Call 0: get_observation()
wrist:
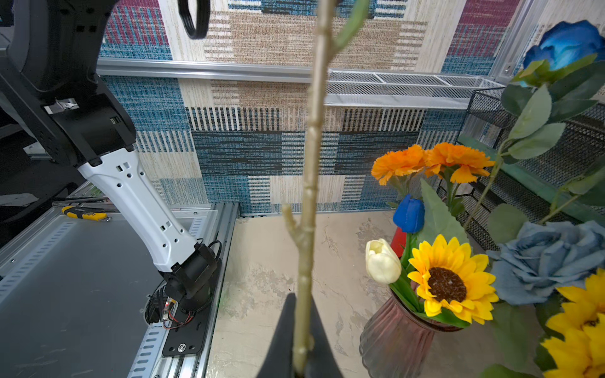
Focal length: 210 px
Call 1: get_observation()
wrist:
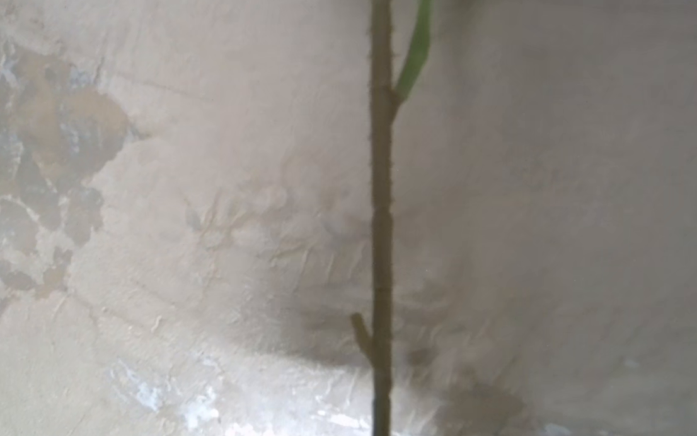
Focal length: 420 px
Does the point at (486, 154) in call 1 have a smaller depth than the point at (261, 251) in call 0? yes
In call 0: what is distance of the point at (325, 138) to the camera 64.1 centimetres
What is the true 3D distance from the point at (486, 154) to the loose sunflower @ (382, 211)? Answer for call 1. 2.6 centimetres
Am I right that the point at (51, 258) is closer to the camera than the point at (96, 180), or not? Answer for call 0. no
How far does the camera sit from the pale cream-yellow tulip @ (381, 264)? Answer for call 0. 20.8 centimetres
